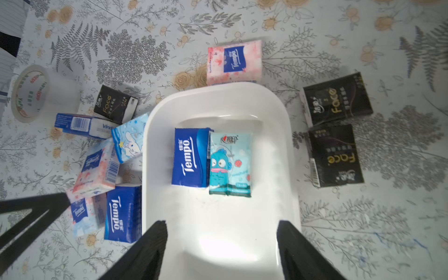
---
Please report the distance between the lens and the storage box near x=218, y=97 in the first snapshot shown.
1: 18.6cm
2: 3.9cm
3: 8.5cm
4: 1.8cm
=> 1: 18.6cm
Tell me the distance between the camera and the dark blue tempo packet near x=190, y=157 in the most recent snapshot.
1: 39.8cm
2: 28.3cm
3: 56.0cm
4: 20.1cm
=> 4: 20.1cm
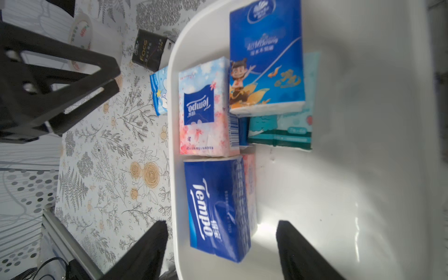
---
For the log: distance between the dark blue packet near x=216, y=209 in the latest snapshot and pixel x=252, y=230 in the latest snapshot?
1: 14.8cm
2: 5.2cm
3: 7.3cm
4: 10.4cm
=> 2: 5.2cm
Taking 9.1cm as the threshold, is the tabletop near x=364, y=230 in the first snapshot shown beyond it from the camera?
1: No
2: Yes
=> 2: Yes
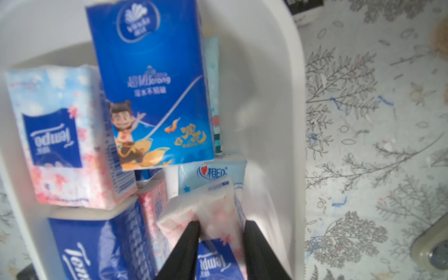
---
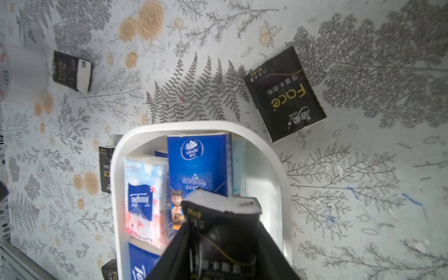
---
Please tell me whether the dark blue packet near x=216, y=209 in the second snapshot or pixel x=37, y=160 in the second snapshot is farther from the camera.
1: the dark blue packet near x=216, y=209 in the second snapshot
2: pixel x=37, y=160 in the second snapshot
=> 2: pixel x=37, y=160 in the second snapshot
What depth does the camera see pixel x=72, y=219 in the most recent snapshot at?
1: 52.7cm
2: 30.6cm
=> 2: 30.6cm
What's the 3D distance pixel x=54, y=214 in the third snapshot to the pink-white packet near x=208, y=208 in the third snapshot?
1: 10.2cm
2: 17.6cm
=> 1: 10.2cm
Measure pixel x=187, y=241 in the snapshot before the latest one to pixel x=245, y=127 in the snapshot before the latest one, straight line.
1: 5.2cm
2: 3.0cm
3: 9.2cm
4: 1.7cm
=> 3: 9.2cm
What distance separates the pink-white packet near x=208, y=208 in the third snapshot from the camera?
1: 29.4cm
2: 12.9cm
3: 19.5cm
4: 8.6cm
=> 4: 8.6cm
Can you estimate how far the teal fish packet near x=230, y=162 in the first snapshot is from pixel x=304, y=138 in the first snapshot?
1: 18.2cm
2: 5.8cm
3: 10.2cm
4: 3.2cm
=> 3: 10.2cm
